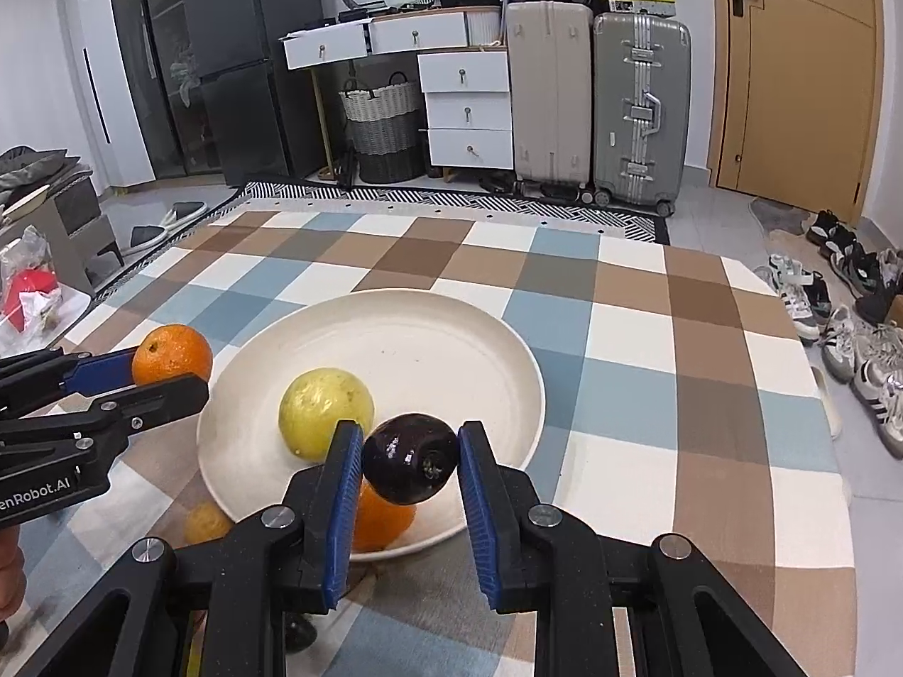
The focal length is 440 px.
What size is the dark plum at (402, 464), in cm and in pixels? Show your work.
Actual size ~ 2.9 cm
Opposite edges: (374, 493), (444, 423)
Size in pixels = sqrt((444 - 374)**2 + (493 - 423)**2) = 99 px
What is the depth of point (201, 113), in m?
2.248
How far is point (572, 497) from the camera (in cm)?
21.4
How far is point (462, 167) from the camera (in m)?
1.962
